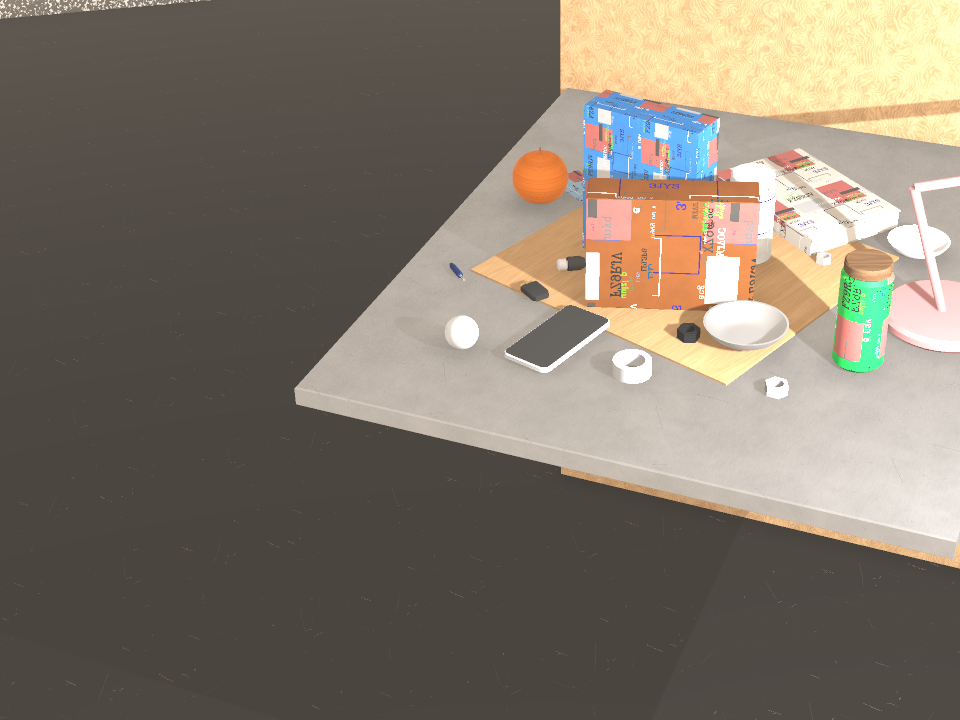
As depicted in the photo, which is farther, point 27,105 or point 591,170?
point 27,105

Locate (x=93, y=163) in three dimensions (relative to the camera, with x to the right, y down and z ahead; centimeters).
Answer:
(-103.1, -52.4, 434.7)

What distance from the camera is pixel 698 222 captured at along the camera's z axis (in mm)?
2045

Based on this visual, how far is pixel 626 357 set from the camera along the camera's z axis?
201.3cm

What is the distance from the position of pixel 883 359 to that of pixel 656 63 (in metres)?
0.81

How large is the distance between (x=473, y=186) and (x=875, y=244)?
6.643 ft

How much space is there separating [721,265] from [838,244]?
0.26m

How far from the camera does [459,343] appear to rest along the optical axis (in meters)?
2.04

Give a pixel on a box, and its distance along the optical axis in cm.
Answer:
(670, 243), 206.6 cm

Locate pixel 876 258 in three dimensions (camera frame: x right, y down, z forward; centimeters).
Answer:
(47.1, -12.1, 193.6)

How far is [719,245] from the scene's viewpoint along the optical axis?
2.06 meters

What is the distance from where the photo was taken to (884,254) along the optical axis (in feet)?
6.37

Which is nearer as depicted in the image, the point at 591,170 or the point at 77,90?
the point at 591,170

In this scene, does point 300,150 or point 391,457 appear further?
point 300,150

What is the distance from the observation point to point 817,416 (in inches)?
75.61

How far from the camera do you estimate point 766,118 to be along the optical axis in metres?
2.59

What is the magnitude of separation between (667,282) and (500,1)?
3.31 m

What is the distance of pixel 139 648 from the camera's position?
2.79 m
